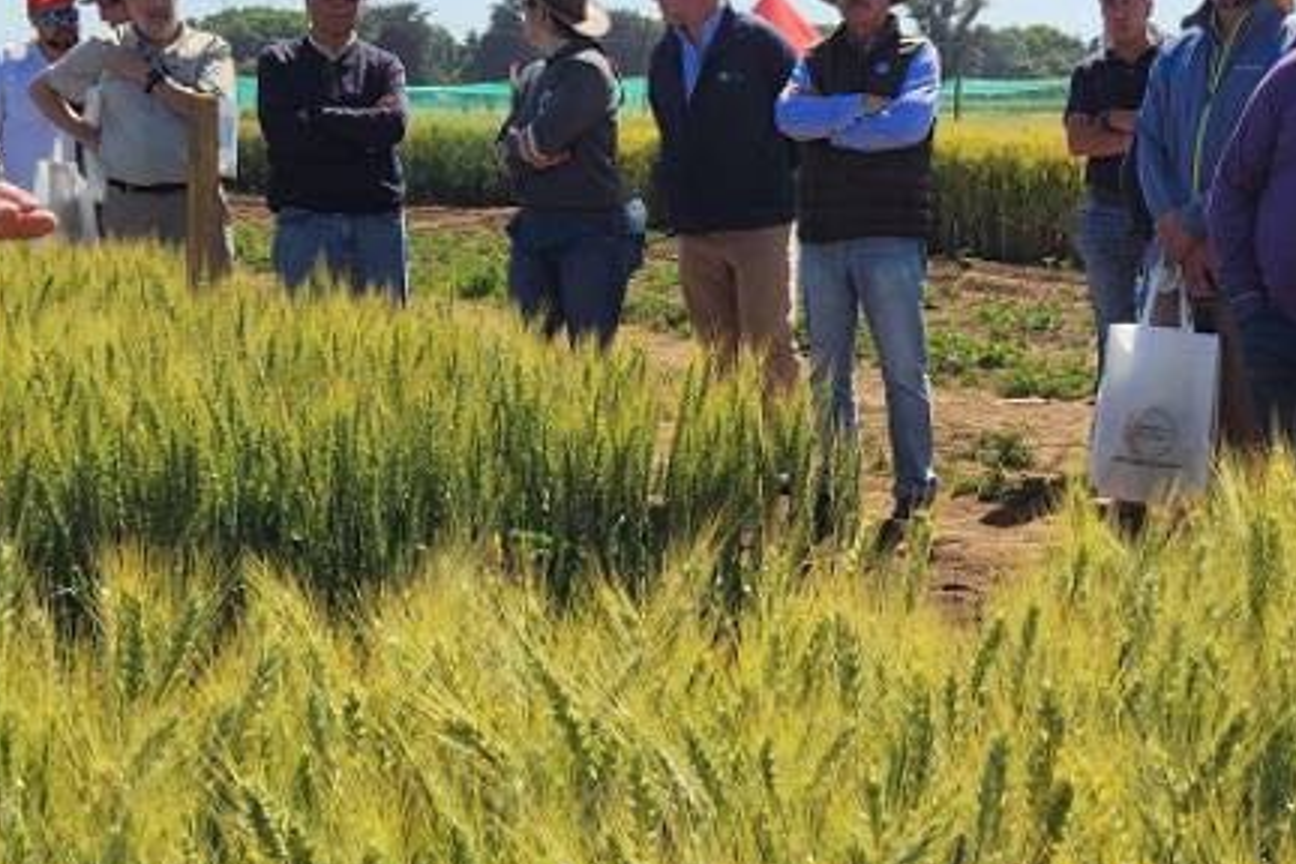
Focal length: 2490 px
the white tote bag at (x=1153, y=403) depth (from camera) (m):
4.49
